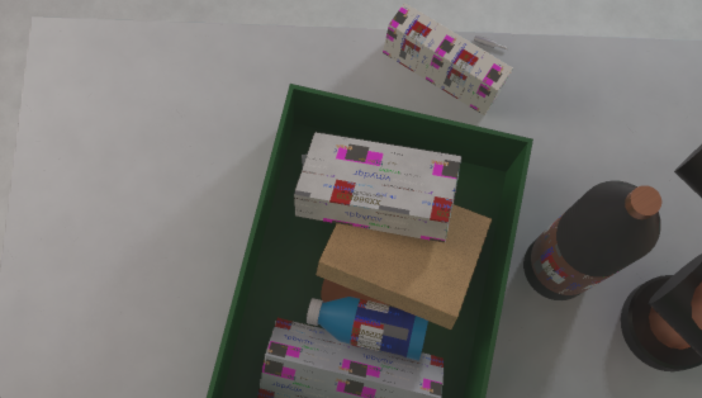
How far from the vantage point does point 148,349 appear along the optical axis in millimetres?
1140

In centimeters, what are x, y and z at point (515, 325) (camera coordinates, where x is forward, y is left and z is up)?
(117.6, -20.6, -15.9)

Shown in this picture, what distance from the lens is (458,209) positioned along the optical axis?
3.650 ft

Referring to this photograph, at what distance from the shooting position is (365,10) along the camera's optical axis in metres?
2.019

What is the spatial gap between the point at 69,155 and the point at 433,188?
0.490m

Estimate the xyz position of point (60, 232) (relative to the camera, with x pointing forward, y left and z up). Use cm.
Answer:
(117.4, 37.5, -4.3)

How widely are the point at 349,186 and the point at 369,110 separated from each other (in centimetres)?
12.3

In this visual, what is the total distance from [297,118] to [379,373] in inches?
14.04

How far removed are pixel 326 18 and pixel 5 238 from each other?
1028 mm

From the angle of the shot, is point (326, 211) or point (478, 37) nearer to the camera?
point (326, 211)

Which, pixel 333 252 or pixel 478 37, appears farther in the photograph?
pixel 478 37

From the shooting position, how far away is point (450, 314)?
1031 millimetres

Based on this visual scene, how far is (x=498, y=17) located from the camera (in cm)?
203.2

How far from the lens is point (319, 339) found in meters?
1.086

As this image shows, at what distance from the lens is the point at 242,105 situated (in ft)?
4.055

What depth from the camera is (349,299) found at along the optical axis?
3.515 ft
